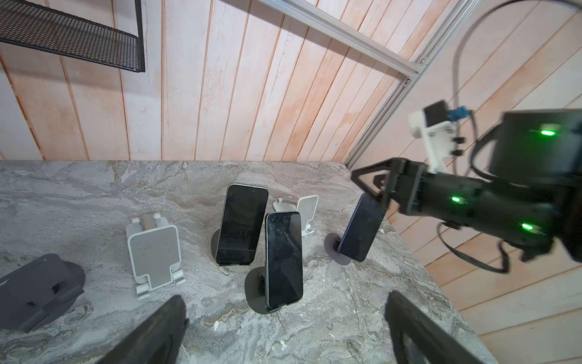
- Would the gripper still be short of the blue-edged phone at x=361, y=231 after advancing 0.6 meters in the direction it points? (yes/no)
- No
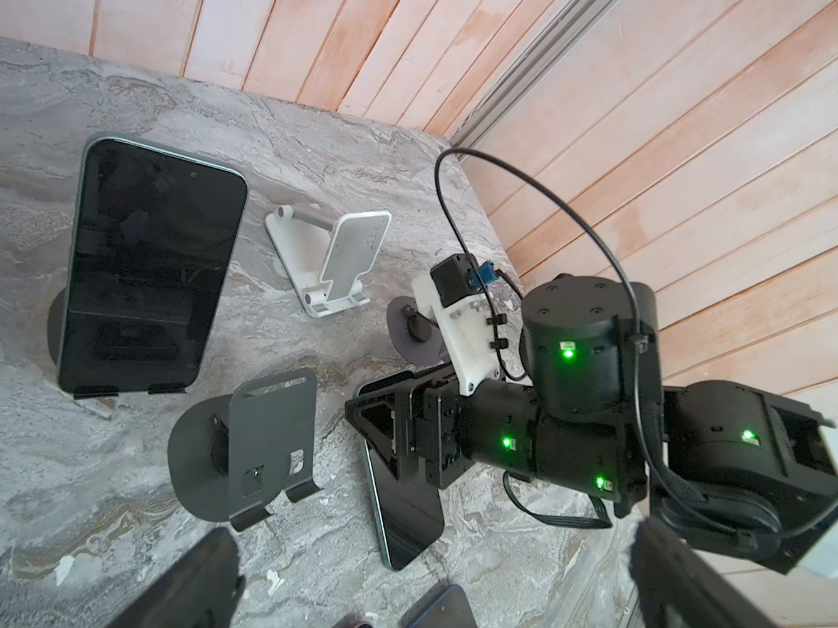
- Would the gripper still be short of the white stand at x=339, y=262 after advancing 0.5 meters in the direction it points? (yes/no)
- No
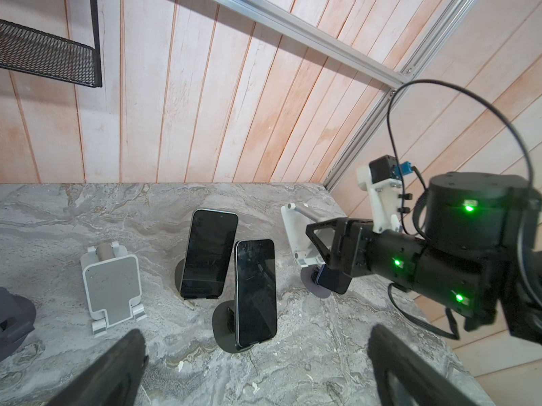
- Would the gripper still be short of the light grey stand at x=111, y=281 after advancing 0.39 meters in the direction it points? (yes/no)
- No
